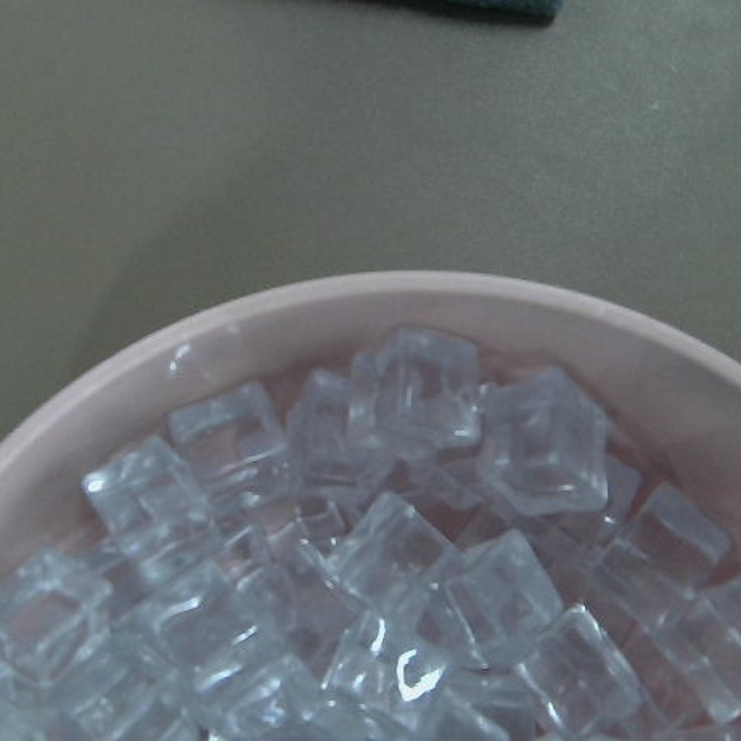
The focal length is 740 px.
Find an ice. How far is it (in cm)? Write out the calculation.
Position in the image: (542, 452)
Opposite edges: (542, 513), (545, 372)
Apparent span = √((545 - 542)² + (513 - 372)²) = 141 px
True span ≈ 3.2 cm
Distance = focal length × true span / apparent span = 740 × 3.2 / 141 = 16.8 cm
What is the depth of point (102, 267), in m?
0.229
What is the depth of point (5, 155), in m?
0.231
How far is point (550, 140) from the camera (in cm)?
23.0
